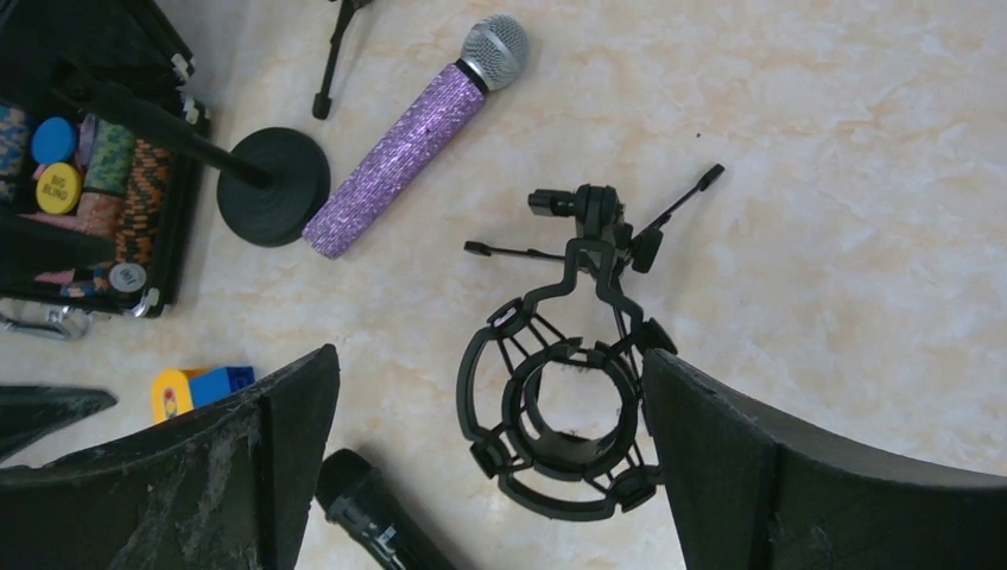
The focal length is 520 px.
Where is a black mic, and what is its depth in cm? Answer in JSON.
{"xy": [354, 498], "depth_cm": 36.1}
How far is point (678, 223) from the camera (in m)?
0.38
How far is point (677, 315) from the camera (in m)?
0.37
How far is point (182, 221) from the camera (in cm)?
47.0
